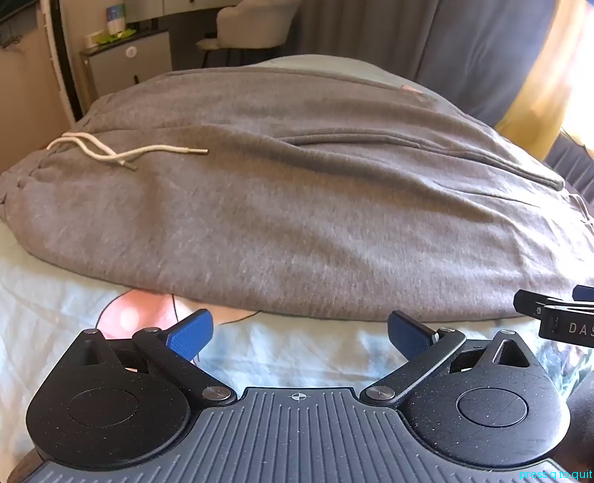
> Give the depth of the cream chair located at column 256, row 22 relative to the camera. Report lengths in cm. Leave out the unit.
98.6
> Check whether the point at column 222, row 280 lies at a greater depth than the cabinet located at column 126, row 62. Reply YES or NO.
NO
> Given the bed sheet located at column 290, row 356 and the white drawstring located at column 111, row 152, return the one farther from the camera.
white drawstring
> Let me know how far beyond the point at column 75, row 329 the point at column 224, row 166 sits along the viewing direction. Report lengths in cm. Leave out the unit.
10.1
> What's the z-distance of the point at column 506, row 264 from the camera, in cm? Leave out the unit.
22.4
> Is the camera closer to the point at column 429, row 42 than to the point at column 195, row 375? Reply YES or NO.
NO
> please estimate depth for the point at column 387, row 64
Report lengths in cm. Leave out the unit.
112.2
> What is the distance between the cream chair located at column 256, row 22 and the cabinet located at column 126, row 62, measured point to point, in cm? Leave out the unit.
62.9
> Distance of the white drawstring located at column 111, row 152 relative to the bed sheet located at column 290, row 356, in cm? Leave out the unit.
28.3
